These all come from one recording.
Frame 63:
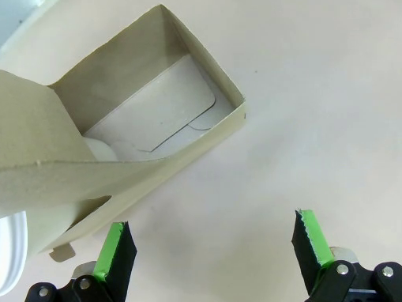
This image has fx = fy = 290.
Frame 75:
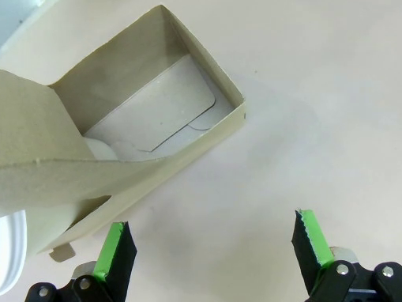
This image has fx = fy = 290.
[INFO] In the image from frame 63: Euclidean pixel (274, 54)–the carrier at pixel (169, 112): 0.108 meters
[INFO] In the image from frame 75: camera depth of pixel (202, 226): 0.240 meters
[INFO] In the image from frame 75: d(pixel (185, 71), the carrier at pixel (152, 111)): 0.047 meters
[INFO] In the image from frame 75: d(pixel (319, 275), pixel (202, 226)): 0.154 meters
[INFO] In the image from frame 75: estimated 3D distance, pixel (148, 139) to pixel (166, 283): 0.132 meters
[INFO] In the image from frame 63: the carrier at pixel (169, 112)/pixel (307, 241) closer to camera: pixel (307, 241)
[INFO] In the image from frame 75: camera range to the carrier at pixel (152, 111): 0.254 meters
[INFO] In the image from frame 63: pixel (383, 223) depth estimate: 0.212 meters
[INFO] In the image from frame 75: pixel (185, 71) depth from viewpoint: 0.252 meters
